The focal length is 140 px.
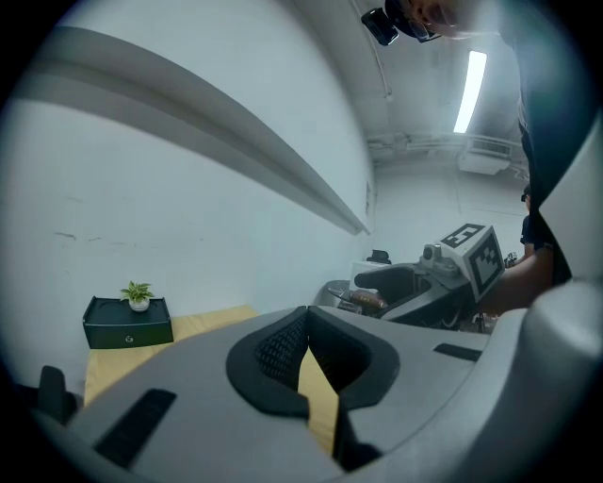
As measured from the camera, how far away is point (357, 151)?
1548mm

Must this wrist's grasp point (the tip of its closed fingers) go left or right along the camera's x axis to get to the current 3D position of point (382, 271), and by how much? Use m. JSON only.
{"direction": "right", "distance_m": 0.120}

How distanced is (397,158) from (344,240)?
2.337m

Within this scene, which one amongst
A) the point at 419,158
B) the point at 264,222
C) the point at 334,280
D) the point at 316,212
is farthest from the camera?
the point at 419,158

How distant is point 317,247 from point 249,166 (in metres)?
0.795

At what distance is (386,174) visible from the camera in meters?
2.657

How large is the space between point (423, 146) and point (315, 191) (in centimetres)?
246.3

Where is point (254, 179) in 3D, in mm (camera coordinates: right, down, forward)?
(-228, -280, 614)

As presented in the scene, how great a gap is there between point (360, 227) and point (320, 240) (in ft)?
4.152

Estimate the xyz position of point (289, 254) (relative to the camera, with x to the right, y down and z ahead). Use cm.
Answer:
(-8.9, 9.0, 88.6)

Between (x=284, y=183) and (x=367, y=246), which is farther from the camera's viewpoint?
(x=367, y=246)

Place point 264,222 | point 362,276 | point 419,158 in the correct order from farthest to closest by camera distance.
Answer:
point 419,158 → point 264,222 → point 362,276

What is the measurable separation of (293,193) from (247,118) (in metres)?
0.503

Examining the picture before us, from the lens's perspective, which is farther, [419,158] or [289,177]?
[419,158]

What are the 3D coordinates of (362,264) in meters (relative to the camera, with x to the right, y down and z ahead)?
(0.464, 0.197, 1.073)

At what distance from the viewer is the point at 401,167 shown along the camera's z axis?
2.481m

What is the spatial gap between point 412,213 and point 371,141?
157.7 cm

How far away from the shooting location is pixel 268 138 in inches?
20.01

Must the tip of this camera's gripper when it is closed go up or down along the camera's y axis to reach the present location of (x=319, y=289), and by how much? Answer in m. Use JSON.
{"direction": "down", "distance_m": 0.415}

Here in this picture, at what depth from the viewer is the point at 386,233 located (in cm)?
261.1

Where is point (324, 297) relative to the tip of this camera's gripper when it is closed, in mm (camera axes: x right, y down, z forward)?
(209, 551, 1307)

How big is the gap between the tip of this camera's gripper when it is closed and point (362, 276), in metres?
0.150

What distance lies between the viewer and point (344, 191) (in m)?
1.174

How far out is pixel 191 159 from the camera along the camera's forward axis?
0.378m

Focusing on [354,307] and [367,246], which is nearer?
[354,307]

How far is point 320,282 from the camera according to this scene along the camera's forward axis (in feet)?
4.264

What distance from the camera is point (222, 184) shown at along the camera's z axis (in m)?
0.493
